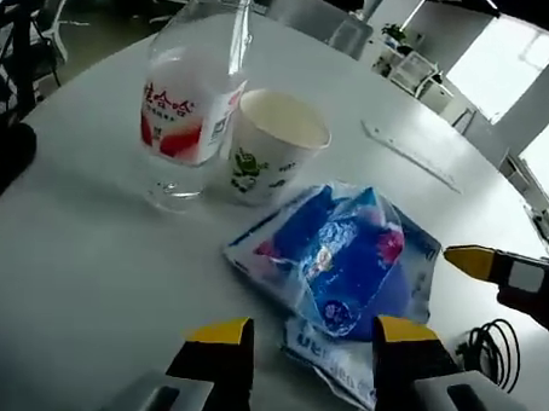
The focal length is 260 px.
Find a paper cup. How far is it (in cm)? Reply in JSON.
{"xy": [266, 144], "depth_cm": 16.3}
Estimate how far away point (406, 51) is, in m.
2.761
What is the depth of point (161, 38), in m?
0.085
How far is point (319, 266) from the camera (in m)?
0.178
